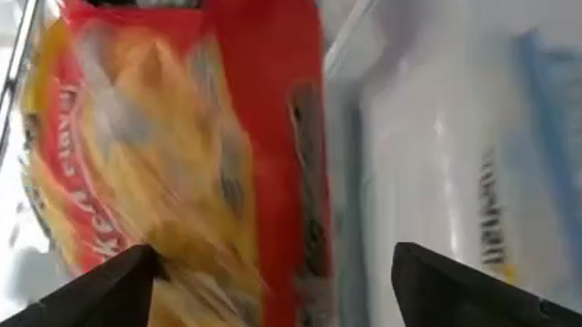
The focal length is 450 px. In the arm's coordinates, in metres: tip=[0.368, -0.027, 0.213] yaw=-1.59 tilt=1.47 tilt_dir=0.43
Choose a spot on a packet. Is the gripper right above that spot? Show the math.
Packet: at (173, 169)
Where the gripper would land: (281, 264)
Gap right in the image ≈ 0.015 m, ignoring height (the point only appears left of the landing spot because of the viewpoint)
Gap up in the image ≈ 0.011 m
Image right, in the arm's axes = (cos(yaw), sin(yaw)) = (cos(-1.59), sin(-1.59)) = (-0.019, -1.000)
Image up, in the arm's axes = (-sin(yaw), cos(yaw)) = (1.000, -0.019)
Move = gap right · image right + gap up · image up = 0.015 · (-0.019, -1.000) + 0.011 · (1.000, -0.019) = (0.011, -0.015) m
New position = tip + move = (0.368, -0.027) + (0.011, -0.015) = (0.379, -0.042) m
Length of the move = √(0.011² + (-0.015)²) = 0.019 m
Lined up (within 0.02 m)? 0.019 < 0.02, so yes
